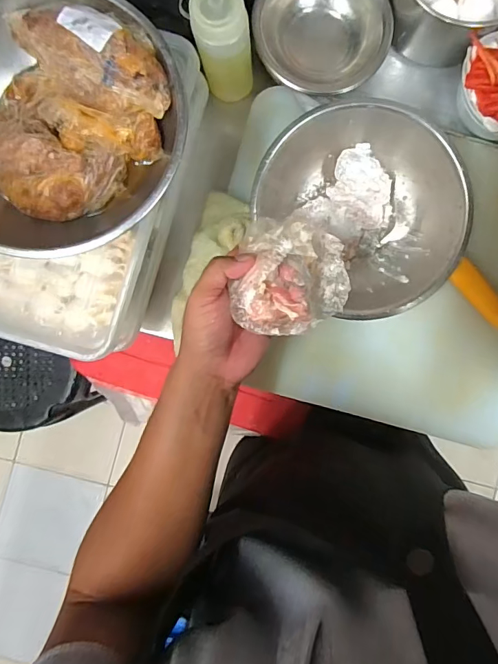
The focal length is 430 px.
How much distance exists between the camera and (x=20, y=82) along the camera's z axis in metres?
0.378

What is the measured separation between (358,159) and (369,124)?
54mm

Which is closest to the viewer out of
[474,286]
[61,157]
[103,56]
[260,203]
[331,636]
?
[331,636]

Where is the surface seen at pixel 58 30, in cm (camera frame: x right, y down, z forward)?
(-14.3, -22.8, 31.3)

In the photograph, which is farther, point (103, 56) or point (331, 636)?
point (103, 56)

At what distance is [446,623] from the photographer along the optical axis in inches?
8.51

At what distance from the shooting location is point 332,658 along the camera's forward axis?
23.3cm

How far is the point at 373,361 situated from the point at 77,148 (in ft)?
1.214

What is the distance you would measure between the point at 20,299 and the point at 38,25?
237mm

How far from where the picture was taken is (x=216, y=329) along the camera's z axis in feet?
1.138

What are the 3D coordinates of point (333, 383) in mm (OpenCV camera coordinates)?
(98, 56, 499)

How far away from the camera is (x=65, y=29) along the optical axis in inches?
12.25

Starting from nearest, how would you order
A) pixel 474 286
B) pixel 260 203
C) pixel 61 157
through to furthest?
1. pixel 61 157
2. pixel 260 203
3. pixel 474 286

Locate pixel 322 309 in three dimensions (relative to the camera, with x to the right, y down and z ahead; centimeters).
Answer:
(6.6, -2.1, 37.8)

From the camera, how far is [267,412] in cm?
85.4

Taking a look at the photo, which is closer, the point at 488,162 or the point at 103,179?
the point at 103,179

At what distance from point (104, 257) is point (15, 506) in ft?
4.437

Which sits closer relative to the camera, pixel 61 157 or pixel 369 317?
pixel 61 157

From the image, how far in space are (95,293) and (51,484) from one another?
4.205ft

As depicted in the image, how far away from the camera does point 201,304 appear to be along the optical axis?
0.343m

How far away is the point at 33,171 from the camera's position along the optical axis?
1.171 feet

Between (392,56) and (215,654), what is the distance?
0.586 meters

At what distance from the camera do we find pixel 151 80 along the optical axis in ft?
1.082
